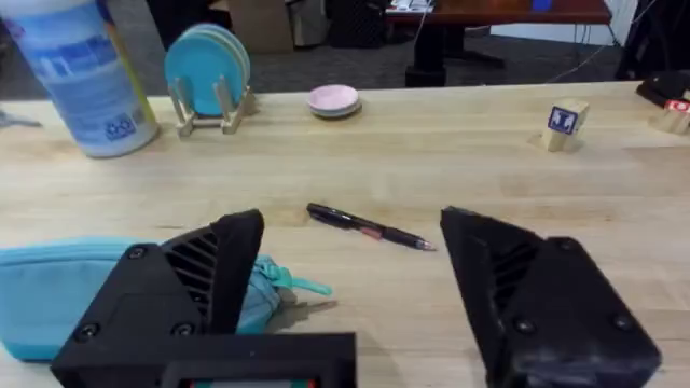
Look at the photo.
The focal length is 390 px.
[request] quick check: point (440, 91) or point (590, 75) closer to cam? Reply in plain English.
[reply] Should be point (440, 91).
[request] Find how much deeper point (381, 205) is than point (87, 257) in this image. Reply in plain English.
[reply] By about 15.5 cm.
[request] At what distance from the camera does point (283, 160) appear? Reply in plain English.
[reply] Maybe 51.4 cm.
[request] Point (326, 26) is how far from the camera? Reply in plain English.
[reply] The camera is 318.7 cm from point (326, 26).
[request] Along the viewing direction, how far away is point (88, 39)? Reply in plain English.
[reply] Roughly 46.3 cm.
